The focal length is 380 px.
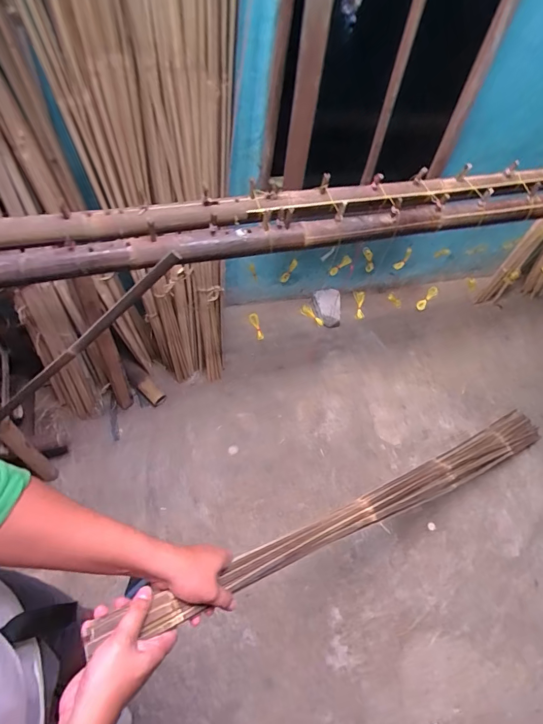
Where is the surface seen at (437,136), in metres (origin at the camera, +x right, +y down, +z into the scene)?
(0.575, -0.781, 1.333)

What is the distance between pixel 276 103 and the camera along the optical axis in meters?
1.33

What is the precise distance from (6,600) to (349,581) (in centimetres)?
115.0

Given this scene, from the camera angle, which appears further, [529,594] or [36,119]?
[529,594]

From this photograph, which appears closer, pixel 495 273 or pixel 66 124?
pixel 66 124

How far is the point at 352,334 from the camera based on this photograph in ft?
6.31

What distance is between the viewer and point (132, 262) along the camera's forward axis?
823mm

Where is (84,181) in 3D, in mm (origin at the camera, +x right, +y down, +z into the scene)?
(-541, -522, 1112)

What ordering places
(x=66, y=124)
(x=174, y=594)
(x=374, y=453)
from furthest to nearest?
(x=374, y=453) → (x=66, y=124) → (x=174, y=594)

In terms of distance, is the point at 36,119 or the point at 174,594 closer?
the point at 174,594

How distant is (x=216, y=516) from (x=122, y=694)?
1014mm

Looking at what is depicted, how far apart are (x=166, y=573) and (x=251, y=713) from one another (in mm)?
1034

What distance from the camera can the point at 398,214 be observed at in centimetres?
104.4

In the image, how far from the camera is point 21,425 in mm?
1299

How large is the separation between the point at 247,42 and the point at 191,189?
0.46 m

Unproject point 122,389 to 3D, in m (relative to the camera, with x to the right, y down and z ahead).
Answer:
(-0.573, 0.106, 1.477)

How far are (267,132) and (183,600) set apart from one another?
1339mm

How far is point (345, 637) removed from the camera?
1274 millimetres

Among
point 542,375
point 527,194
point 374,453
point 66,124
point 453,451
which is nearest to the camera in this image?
point 66,124

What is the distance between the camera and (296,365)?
5.773 feet

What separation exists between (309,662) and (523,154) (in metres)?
2.00

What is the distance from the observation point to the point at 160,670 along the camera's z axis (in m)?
1.19

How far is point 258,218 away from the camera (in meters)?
0.96
